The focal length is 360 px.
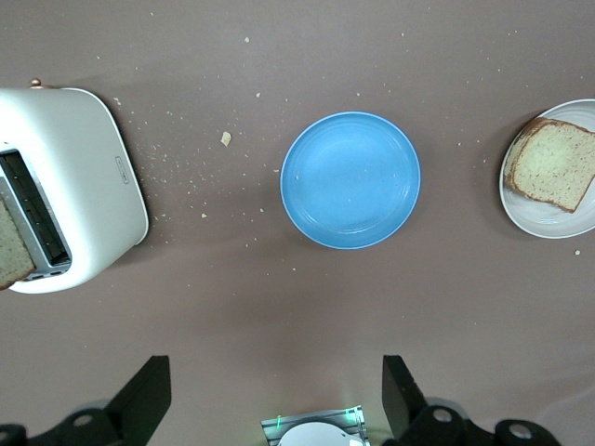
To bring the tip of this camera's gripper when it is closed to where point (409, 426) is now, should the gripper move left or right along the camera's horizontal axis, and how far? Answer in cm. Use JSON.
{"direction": "right", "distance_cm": 4.3}

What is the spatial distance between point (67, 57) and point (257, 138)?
27.0 centimetres

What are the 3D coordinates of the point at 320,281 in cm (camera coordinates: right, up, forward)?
(3.2, -8.8, 58.7)

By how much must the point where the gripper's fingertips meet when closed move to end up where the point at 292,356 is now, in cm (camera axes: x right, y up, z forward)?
(-0.4, -16.8, 47.4)

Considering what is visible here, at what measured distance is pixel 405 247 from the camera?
1.862 ft

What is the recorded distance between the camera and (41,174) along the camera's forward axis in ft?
1.196

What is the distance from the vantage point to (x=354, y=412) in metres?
0.683

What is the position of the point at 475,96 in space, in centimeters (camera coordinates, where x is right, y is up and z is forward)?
(24.0, 18.0, 49.1)

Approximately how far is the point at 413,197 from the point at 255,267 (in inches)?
10.45

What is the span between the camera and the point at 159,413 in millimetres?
140

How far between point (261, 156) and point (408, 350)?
42.0cm

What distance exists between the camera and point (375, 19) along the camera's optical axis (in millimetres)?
460

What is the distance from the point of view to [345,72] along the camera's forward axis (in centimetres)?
48.1

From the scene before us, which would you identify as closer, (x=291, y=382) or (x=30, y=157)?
(x=30, y=157)

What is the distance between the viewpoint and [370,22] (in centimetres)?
46.1

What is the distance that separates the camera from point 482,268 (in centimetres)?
58.0

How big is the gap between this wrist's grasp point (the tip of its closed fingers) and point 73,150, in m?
0.363

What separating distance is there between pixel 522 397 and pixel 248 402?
0.513 meters

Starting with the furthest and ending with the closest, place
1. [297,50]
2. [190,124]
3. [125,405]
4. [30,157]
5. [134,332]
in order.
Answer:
1. [134,332]
2. [190,124]
3. [297,50]
4. [30,157]
5. [125,405]

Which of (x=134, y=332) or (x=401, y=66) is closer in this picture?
(x=401, y=66)

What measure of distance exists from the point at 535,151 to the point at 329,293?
0.359 meters

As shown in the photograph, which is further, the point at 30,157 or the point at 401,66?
the point at 401,66

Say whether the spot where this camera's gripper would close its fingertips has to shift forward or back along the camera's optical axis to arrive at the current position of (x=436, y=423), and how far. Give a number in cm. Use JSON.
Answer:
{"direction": "back", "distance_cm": 6.4}

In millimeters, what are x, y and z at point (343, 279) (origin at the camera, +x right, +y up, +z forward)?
(69, -85, 586)

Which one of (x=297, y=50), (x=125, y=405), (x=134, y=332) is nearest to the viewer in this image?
(x=125, y=405)

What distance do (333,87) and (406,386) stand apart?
0.440m

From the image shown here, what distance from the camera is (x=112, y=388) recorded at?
663 millimetres
